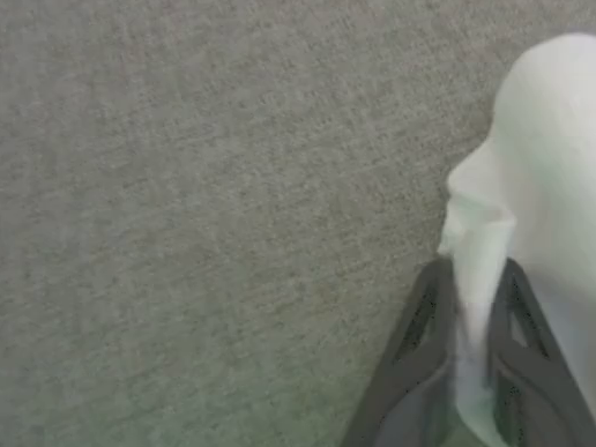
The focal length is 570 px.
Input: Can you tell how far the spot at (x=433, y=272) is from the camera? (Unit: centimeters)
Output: The spot at (x=433, y=272) has a depth from the camera of 9.3 centimeters.
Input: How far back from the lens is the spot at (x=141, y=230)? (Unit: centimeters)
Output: Relative to the camera, the spot at (x=141, y=230) sits at a depth of 11.0 centimeters.
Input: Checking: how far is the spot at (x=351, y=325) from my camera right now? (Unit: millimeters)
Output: The camera is separated from the spot at (x=351, y=325) by 95 millimeters.
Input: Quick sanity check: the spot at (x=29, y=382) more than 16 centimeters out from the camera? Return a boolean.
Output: False
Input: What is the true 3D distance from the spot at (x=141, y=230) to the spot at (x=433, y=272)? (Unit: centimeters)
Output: Measured point to point, the spot at (x=141, y=230) and the spot at (x=433, y=272) are 5.2 centimeters apart.
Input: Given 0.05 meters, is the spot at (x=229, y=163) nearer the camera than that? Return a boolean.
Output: False
